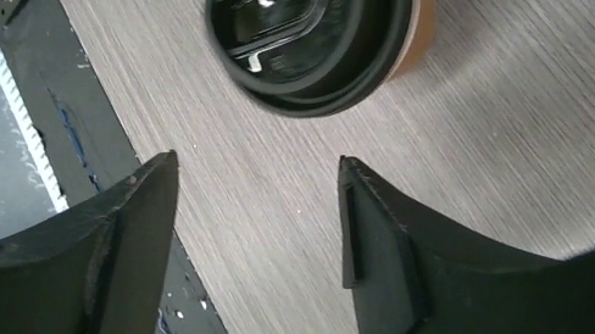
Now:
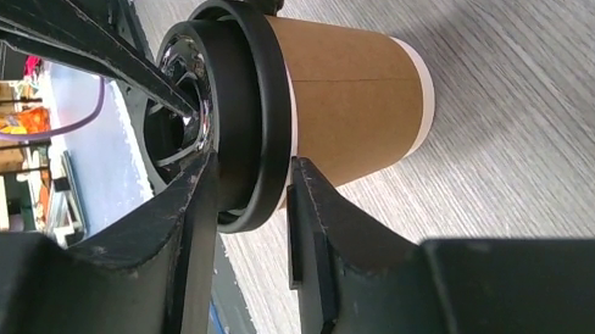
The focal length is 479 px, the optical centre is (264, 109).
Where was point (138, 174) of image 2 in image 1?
[14, 123]
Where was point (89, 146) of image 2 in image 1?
out of view
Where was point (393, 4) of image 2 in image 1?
out of view
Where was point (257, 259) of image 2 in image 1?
[203, 193]
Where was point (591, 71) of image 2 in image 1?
[577, 4]
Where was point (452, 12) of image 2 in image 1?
out of view
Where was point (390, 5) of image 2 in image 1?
out of view
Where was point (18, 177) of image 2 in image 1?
out of view
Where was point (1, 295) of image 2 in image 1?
on the gripper
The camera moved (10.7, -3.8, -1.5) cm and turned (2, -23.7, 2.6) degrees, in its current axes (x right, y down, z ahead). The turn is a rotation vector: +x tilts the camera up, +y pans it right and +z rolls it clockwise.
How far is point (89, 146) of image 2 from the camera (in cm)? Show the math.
In image 1: out of view, so can't triangulate
Depth ≈ 73.2 cm
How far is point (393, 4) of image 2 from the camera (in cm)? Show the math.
In image 1: out of view, so can't triangulate
Depth ≈ 22.6 cm
